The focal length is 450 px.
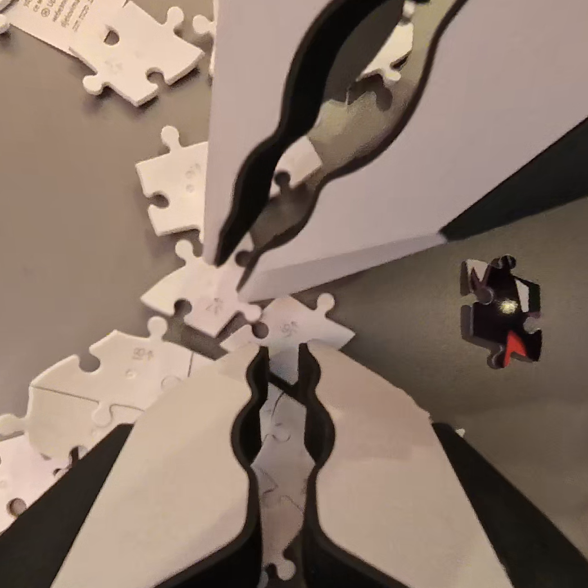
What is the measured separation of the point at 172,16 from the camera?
165mm

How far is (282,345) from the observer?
0.147 m

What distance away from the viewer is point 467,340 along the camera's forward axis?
15.9cm

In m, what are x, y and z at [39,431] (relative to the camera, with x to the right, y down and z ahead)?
(-0.077, 0.043, 0.128)

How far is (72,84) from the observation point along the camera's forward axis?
158 millimetres

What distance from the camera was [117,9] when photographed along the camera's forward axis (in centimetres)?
16.6

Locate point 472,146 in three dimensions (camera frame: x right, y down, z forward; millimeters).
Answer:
(30, -23, 84)

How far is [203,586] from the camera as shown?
59 mm

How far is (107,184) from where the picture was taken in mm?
152

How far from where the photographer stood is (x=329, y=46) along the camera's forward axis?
0.099m

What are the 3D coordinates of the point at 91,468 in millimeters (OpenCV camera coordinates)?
(-37, 33, 77)

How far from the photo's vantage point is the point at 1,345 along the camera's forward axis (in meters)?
0.135
